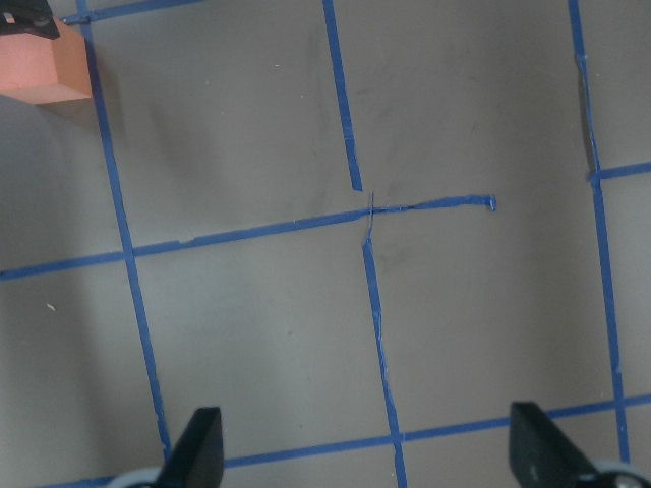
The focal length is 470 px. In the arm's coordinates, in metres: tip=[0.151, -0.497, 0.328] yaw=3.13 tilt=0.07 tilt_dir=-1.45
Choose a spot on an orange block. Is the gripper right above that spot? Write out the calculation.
Orange block: at (44, 70)
Spot straight below the gripper: (345, 291)
Offset right in the picture ≈ -0.262 m
Offset up in the picture ≈ 0.209 m
Picture right, in the arm's axes = (cos(yaw), sin(yaw)) = (cos(3.13), sin(3.13)) = (-1.000, 0.012)
Picture up, in the arm's axes = (-sin(yaw), cos(yaw)) = (-0.012, -1.000)
Move = offset right · picture right + offset up · picture up = -0.262 · (-1.000, 0.012) + 0.209 · (-0.012, -1.000) = (0.259, -0.212) m
Target = tip + move = (0.151, -0.497) + (0.259, -0.212) = (0.410, -0.709) m
Distance to move = √(0.259² + (-0.212)²) = 0.335 m
Lined up (within 0.02 m)? 0.335 ≥ 0.02, so no
